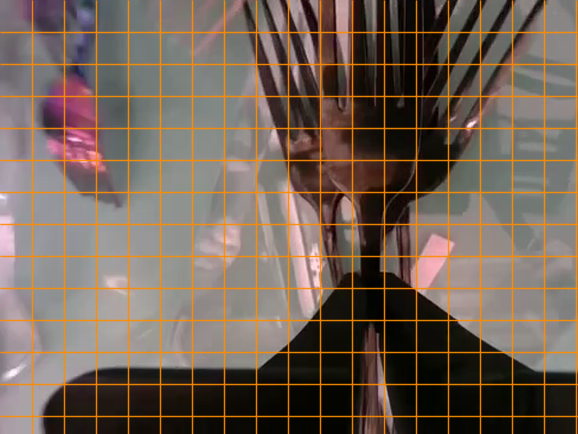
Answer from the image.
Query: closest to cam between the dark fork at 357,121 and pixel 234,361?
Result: The dark fork at 357,121.
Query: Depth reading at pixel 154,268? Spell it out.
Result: Seven inches.
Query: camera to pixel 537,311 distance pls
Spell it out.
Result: Five inches.
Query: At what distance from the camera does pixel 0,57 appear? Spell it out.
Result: Six inches.
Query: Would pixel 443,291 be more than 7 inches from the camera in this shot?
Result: No.
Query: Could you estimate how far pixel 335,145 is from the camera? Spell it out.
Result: Four inches.
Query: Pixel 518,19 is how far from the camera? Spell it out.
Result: Four inches.
